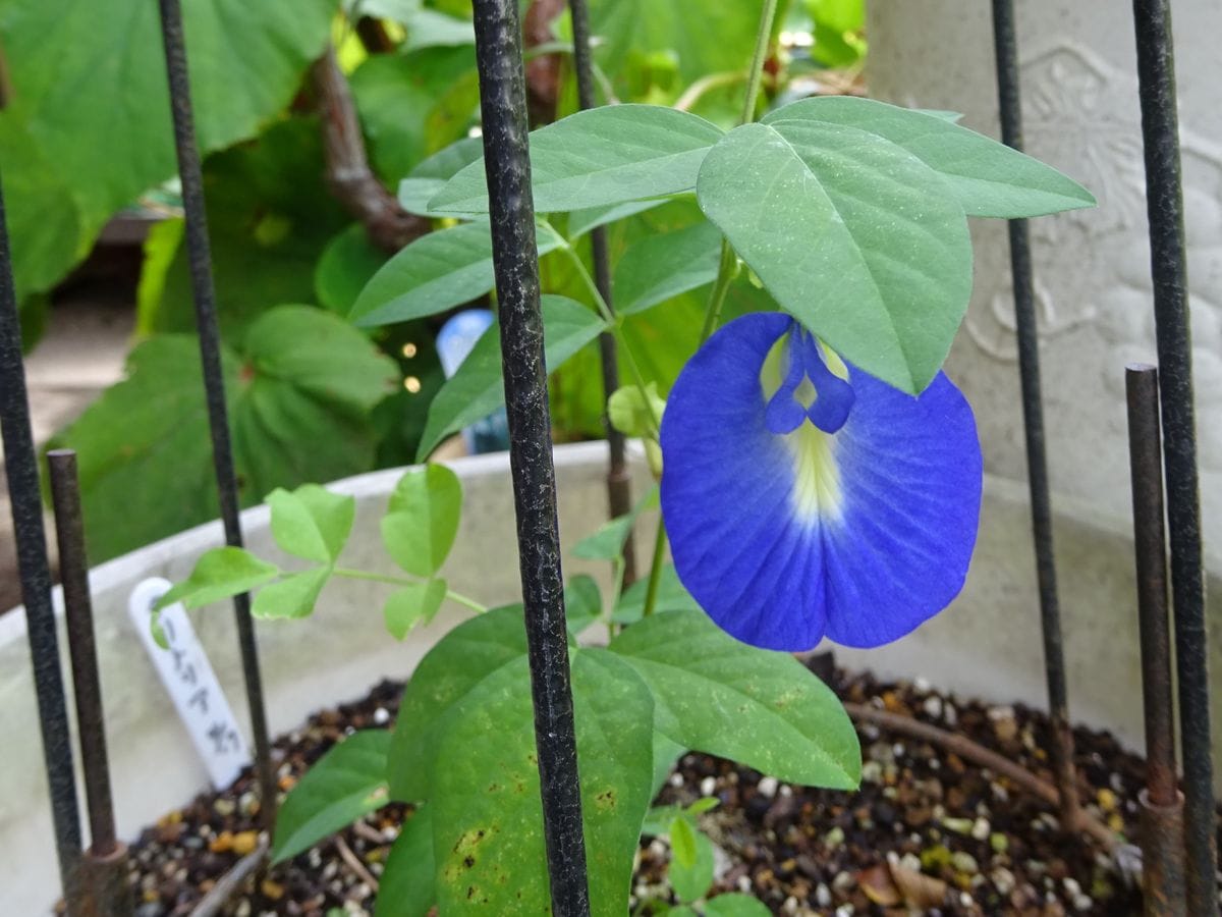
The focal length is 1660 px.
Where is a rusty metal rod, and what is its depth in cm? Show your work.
Pixel: (84, 647)
Edge pixels: (61, 448), (105, 852)
Apparent size = √((105 - 61)² + (852 - 448)²) = 406 px
Actual size ≈ 6.6 cm
Distance = focal length · actual size / apparent size = 1660 · 6.6 / 406 = 27.0 cm
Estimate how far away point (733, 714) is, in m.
0.25
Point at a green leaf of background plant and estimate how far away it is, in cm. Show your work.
Pixel: (268, 414)
Edge pixels: (81, 487), (385, 357)
Apparent size = √((385 - 81)² + (487 - 357)²) = 331 px
Actual size ≈ 10.2 cm
Distance = focal length · actual size / apparent size = 1660 · 10.2 / 331 = 51.2 cm
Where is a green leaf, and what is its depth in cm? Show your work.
Pixel: (952, 157)
Edge pixels: (786, 105), (1092, 206)
Apparent size = √((1092 - 786)² + (206 - 105)²) = 322 px
Actual size ≈ 4.0 cm
Distance = focal length · actual size / apparent size = 1660 · 4.0 / 322 = 20.6 cm
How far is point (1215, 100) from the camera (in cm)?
33.1
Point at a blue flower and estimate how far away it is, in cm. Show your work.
Pixel: (815, 491)
Edge pixels: (680, 374), (945, 604)
Apparent size = √((945 - 680)² + (604 - 374)²) = 351 px
Actual size ≈ 4.7 cm
Distance = focal length · actual size / apparent size = 1660 · 4.7 / 351 = 22.2 cm
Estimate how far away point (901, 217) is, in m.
0.19
